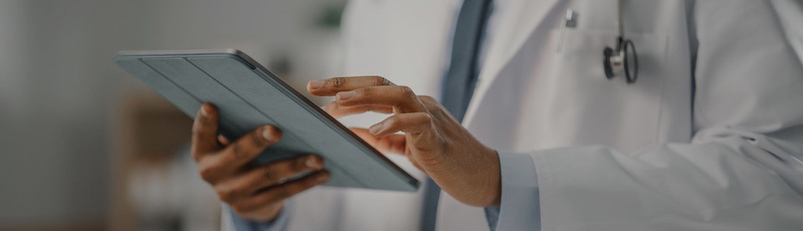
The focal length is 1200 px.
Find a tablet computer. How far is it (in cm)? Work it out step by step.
Location: (262, 107)
Edges: (123, 51), (417, 187)
Apparent span = sqrt((417 - 123)**2 + (187 - 51)**2) = 324 px
True span ~ 25.0 cm
Distance = focal length * true span / apparent span = 1200 * 25.0 / 324 = 92.6 cm
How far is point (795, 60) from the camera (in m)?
0.999
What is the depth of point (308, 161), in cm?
100.5
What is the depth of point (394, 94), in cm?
87.6
